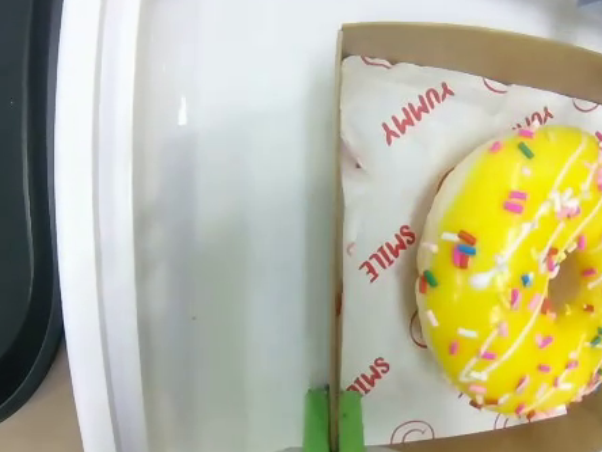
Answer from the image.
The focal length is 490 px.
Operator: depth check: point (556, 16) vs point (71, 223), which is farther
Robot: Point (556, 16)
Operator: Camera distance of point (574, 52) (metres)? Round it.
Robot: 0.12 m
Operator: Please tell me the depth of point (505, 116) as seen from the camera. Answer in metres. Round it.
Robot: 0.14 m
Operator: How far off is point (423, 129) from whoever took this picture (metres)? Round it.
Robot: 0.13 m
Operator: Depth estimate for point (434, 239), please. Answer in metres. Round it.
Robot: 0.12 m
